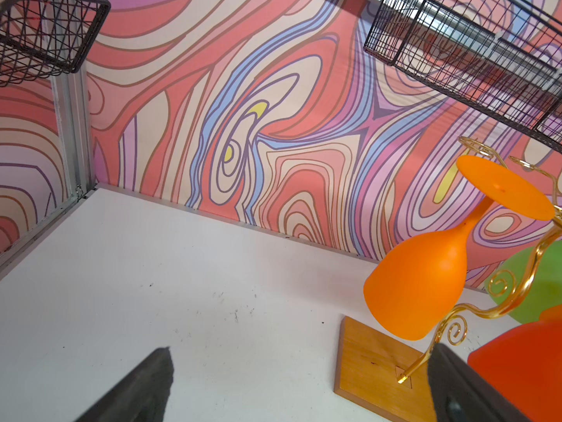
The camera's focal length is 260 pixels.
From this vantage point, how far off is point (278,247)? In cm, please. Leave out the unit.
57
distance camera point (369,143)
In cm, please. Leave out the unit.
53
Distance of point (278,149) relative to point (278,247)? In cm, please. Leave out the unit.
20
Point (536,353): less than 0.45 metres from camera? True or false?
true
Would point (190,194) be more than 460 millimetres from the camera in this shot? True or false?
true
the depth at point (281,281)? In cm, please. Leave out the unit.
50
